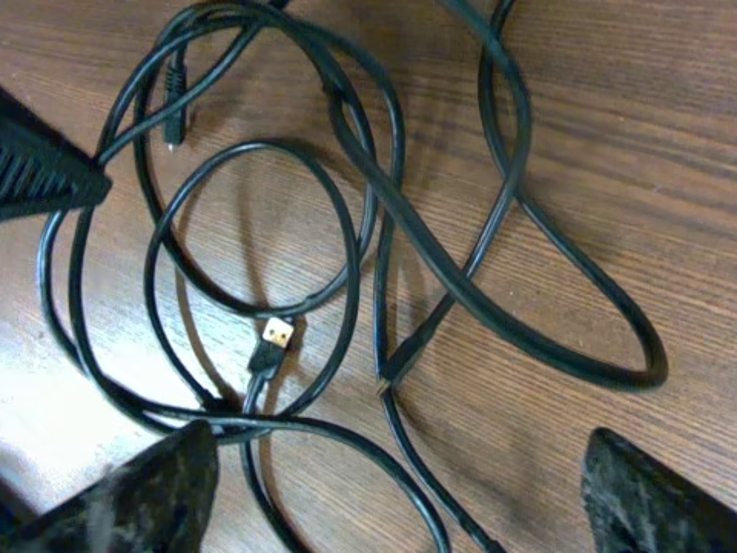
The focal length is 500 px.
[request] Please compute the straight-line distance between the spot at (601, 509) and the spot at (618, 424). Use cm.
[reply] I'd say 10.9 cm.
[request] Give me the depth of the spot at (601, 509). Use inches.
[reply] Roughly 3.3 in from the viewpoint.
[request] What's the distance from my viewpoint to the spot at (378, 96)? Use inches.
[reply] Looks like 9.0 in.
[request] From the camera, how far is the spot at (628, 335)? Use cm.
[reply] Maybe 17.6 cm.
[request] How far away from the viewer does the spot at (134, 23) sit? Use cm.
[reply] The spot at (134, 23) sits about 31.7 cm away.
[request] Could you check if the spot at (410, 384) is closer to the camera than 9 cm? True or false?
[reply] False.
